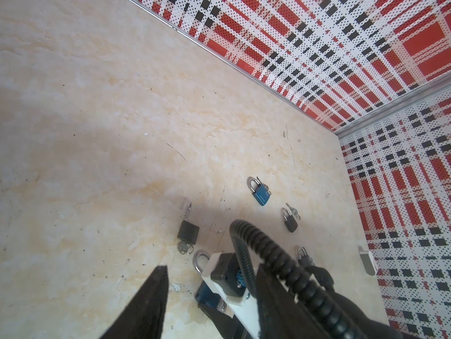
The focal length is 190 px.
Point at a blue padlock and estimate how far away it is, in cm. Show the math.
Pixel: (261, 192)
Edge pixels: (251, 177), (267, 200)
Size in pixels = sqrt((267 - 251)**2 + (200 - 177)**2) = 28 px
Actual size ~ 6.3 cm
Depth = focal length * actual size / size in pixels = 190 * 6.3 / 28 = 42.8 cm
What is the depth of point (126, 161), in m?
0.321
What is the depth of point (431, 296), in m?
0.556
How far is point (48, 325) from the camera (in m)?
0.214
